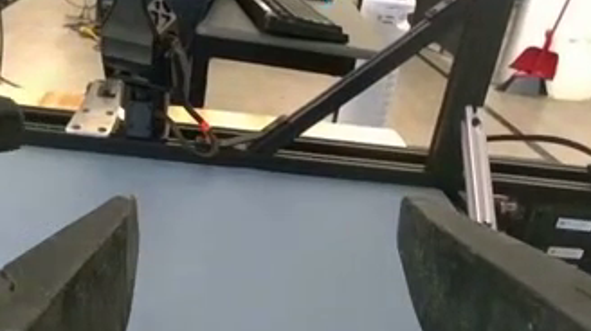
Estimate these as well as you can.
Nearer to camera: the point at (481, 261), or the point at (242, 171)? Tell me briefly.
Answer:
The point at (481, 261) sits closer.
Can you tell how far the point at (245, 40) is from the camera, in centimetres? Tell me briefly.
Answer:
Maybe 102.5 centimeters.
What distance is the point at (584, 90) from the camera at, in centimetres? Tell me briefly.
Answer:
About 422.5 centimeters.
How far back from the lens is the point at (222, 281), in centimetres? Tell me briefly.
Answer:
Around 48.1 centimeters.
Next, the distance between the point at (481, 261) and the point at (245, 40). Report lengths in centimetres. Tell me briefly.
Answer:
Around 97.7 centimeters, point to point.
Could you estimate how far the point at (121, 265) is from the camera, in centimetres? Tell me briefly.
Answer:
Roughly 9.1 centimeters from the viewpoint.
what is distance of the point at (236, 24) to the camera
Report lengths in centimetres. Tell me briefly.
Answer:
109.2 centimeters, roughly.
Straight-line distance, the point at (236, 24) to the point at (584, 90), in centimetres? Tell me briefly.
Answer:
I'd say 376.0 centimeters.
